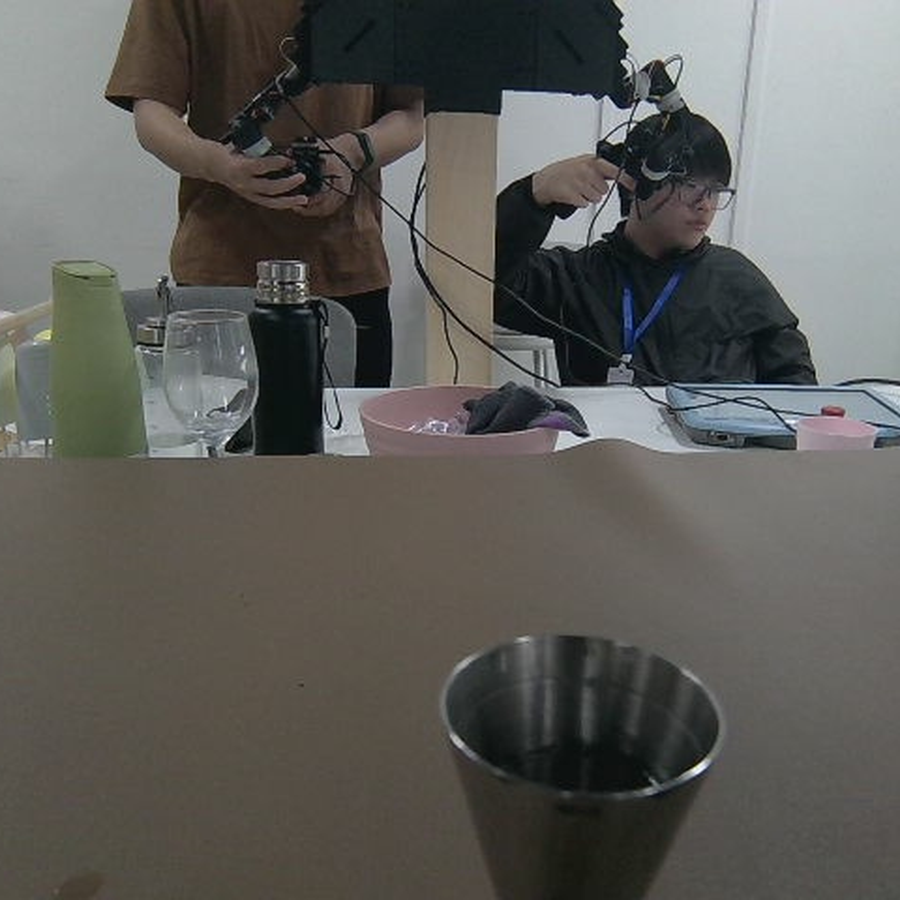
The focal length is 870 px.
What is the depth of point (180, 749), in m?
0.32
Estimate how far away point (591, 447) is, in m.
0.68
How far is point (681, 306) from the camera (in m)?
1.68
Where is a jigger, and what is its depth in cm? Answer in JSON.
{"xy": [585, 739], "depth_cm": 16.6}
